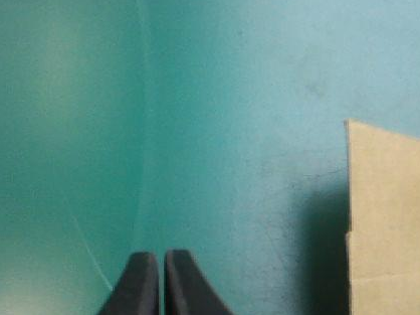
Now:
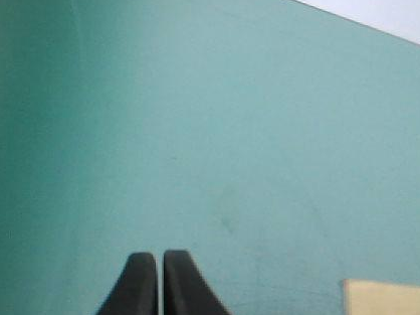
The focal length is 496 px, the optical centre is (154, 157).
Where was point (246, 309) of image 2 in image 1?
[346, 174]
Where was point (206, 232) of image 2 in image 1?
[289, 102]
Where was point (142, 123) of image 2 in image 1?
[202, 3]
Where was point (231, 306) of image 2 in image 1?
[327, 174]
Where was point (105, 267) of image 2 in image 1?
[182, 157]
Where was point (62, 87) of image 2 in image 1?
out of view
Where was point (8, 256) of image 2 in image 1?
[91, 161]
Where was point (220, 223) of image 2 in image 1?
[305, 89]
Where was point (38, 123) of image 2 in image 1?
[98, 32]
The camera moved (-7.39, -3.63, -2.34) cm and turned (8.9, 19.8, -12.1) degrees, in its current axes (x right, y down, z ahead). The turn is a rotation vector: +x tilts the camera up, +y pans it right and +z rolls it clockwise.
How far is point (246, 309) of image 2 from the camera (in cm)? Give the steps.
In image 1: (346, 174)
Lens distortion: small
Corrected for the turn = (346, 174) rotated by (-8.9, -19.8, 12.1) degrees = (153, 269)
Parallax in x = 153 - 246 = -93 px
Pixels from centre = 153 - 154 = -1 px
Depth = (focal length × move right - pixels from centre × move ahead) / parallax = (496 × (-7.39) - (-1) × (-2.34)) / (-93) = (-3665.44 - 2.34) / (-93) = -3667.78 / (-93) = 39.4 cm
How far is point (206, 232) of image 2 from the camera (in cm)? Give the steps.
In image 1: (289, 102)
Lens distortion: small
Corrected for the turn = (289, 102) rotated by (-8.9, -19.8, 12.1) degrees = (115, 191)
Parallax in x = 115 - 206 = -91 px
Pixels from centre = 115 - 154 = -39 px
Depth = (focal length × move right - pixels from centre × move ahead) / parallax = (496 × (-7.39) - (-39) × (-2.34)) / (-91) = (-3665.44 - 91.26) / (-91) = -3756.7 / (-91) = 41.3 cm
